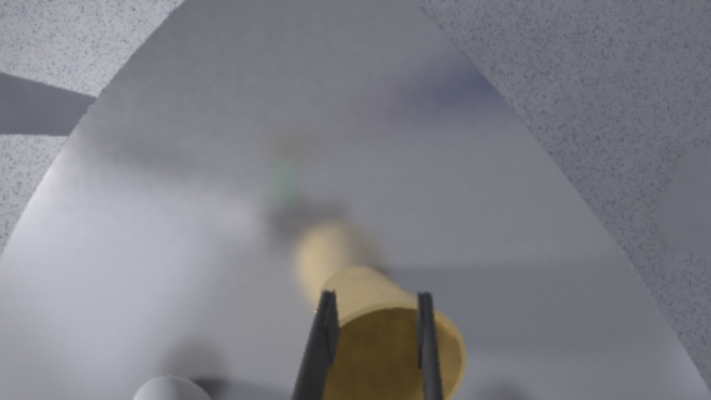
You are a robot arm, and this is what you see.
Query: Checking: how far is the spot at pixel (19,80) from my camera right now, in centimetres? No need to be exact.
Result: Estimated at 41 centimetres.
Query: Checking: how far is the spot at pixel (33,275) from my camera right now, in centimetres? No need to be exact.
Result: Estimated at 23 centimetres.
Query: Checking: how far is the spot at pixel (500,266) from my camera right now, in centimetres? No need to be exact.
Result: Estimated at 29 centimetres.
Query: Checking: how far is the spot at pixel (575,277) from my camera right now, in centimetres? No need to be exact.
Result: Estimated at 31 centimetres.
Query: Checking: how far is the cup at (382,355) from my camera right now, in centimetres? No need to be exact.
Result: Estimated at 25 centimetres.
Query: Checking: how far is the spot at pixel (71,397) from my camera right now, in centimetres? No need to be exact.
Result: Estimated at 25 centimetres.
